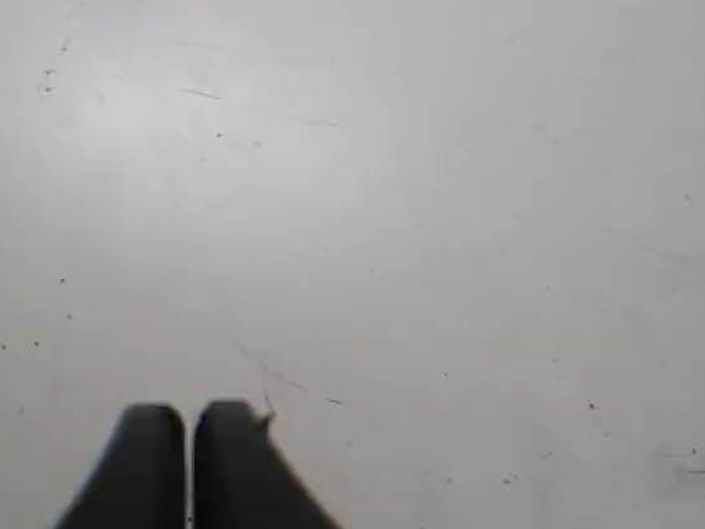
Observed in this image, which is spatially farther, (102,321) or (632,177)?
(632,177)

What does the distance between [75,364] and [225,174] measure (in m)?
0.070

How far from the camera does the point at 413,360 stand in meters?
0.330

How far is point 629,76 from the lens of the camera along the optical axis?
371mm

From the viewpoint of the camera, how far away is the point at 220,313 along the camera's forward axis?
0.318 meters

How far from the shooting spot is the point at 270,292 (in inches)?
12.73

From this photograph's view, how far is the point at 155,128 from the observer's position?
1.071 ft

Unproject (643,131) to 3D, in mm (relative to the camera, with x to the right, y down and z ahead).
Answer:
(88, -41, 368)

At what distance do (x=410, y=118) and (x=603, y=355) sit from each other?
0.290 ft

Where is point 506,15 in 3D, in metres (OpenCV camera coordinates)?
(0.048, -0.078, 0.366)

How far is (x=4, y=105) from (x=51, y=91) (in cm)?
1.4

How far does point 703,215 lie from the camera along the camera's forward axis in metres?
0.365

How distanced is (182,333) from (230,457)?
21.5 centimetres

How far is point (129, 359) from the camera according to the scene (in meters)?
0.308

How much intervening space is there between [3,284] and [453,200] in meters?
0.134

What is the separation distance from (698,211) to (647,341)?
0.045m

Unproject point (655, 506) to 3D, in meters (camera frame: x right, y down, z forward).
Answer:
(0.082, 0.067, 0.337)

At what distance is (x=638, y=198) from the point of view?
0.361m

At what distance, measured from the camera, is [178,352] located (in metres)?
0.312
